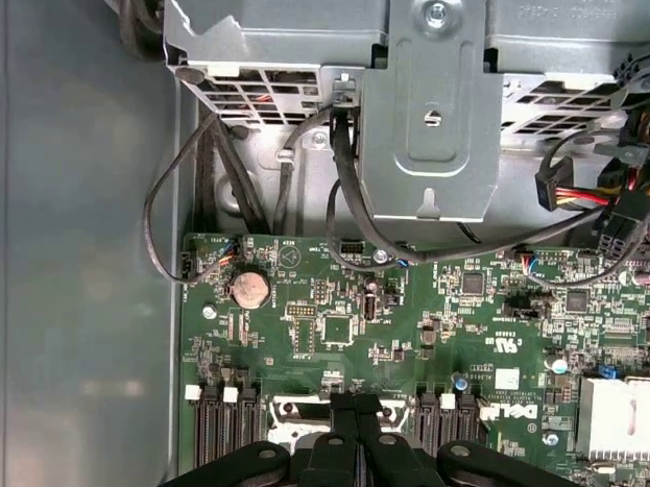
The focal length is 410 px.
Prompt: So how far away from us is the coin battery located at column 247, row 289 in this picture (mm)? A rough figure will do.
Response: 225 millimeters

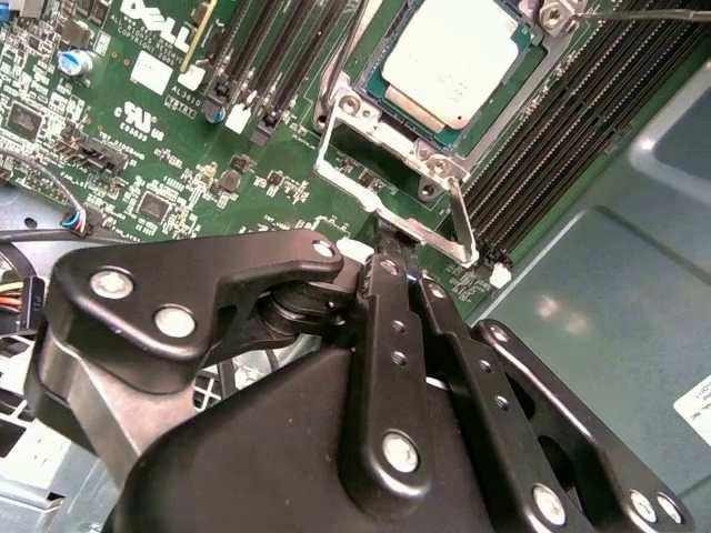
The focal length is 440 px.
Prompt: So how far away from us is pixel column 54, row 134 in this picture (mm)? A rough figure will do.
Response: 181 millimeters

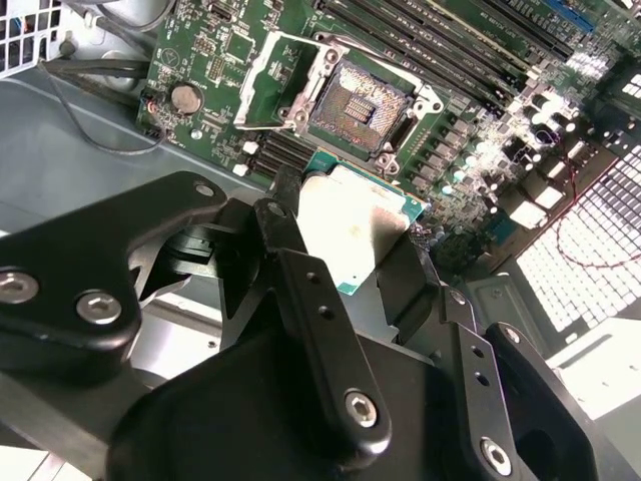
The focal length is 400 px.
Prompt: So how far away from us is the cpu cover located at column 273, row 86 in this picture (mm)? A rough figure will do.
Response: 278 millimeters

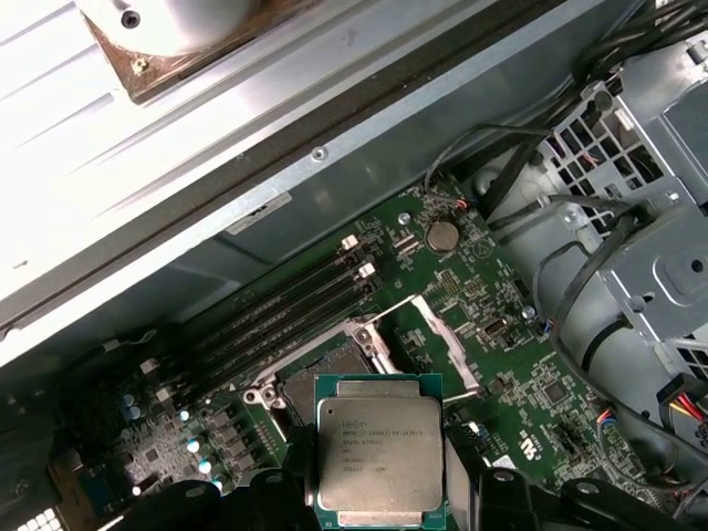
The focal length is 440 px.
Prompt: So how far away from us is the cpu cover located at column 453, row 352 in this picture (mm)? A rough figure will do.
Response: 261 millimeters

